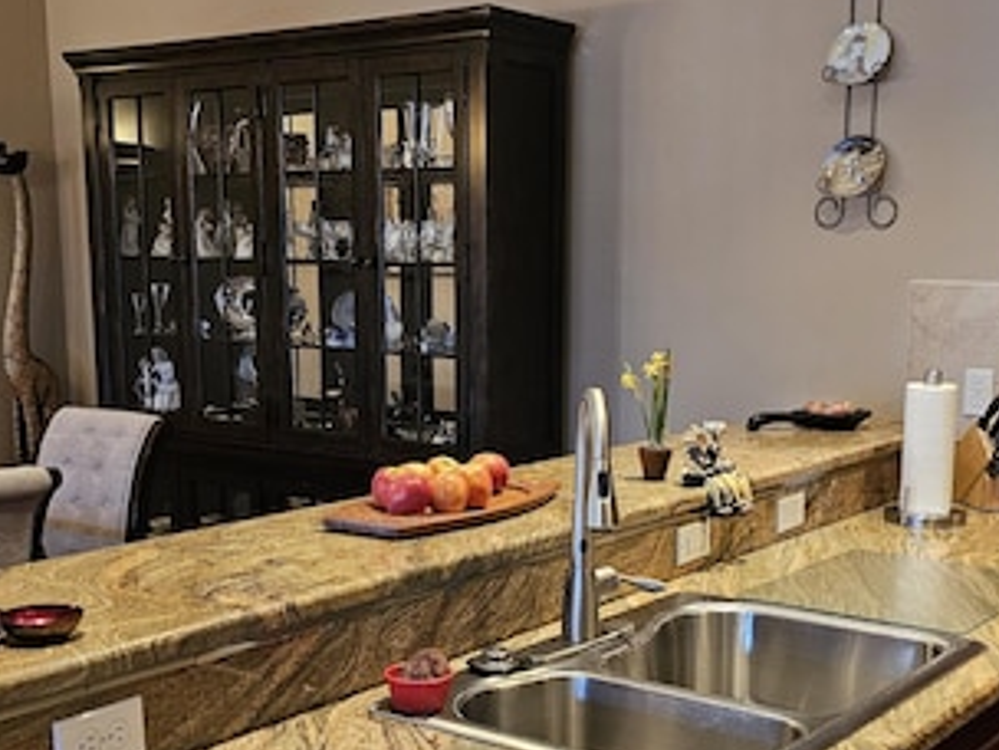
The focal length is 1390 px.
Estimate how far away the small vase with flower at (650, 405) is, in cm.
278.0
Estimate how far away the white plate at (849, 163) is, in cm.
357.4
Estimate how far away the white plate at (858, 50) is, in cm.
353.9
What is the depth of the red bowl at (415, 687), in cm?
181.6
